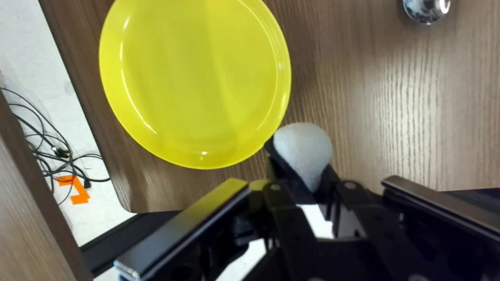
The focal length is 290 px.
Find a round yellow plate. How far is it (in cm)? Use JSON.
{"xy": [195, 78], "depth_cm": 28.6}
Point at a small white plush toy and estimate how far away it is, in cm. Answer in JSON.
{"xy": [302, 150], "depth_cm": 14.6}
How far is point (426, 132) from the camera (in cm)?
26.2
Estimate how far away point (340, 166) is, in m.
0.29
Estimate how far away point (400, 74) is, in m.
0.25
